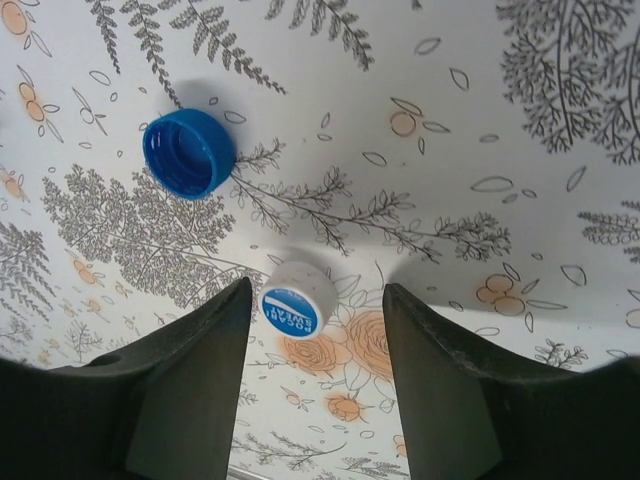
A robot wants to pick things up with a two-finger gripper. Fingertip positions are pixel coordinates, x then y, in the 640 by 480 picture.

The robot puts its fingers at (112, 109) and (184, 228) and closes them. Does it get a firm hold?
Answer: No

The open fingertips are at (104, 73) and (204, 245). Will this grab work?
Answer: No

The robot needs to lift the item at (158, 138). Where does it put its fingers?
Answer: [[158, 81], [234, 210]]

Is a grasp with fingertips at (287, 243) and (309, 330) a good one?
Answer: Yes

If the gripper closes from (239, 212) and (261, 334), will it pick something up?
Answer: No

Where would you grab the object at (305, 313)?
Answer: [[252, 255], [355, 325]]

